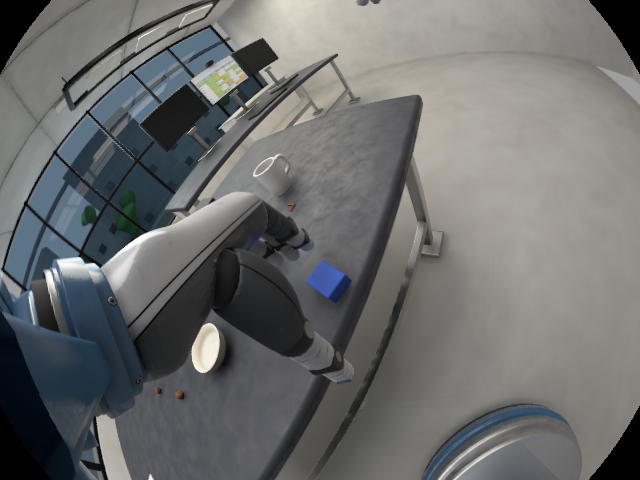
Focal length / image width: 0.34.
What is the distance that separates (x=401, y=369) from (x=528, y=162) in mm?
1438

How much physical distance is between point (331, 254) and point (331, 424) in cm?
93.4

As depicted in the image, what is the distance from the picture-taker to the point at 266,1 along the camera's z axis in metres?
2.259

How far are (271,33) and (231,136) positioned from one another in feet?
12.123

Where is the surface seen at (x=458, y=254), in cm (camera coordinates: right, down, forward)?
(67.4, 7.1, 90.8)

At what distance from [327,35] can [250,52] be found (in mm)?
2183

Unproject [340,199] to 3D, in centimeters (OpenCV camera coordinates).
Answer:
(3.9, -7.7, 40.8)

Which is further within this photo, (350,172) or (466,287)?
(466,287)

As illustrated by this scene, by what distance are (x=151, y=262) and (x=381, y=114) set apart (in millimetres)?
626

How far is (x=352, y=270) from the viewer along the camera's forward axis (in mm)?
309

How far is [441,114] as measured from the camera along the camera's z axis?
1520 mm

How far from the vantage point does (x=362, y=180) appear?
0.405 meters

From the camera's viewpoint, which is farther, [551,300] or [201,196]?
[201,196]

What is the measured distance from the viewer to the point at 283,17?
2.584 meters

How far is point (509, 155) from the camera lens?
38.07 inches

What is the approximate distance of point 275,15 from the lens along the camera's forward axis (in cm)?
256.0

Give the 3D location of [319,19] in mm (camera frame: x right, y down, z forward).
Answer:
(-9, -4028, 2498)

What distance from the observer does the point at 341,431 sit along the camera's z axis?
55.0 centimetres

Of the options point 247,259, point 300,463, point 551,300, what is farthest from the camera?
point 300,463

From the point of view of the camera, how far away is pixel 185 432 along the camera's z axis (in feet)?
0.889

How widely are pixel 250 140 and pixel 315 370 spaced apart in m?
3.943

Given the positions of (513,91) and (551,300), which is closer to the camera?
(551,300)

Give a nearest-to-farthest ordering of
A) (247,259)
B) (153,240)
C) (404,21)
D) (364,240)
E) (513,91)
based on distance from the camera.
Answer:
(153,240) < (247,259) < (364,240) < (513,91) < (404,21)
